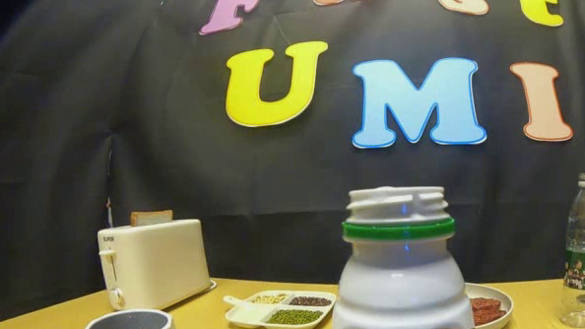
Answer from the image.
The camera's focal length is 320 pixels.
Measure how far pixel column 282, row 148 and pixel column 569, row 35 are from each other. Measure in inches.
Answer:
36.6
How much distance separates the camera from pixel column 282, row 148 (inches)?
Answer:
33.2
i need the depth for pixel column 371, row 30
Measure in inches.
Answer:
33.2
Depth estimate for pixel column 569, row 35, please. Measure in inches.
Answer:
25.5
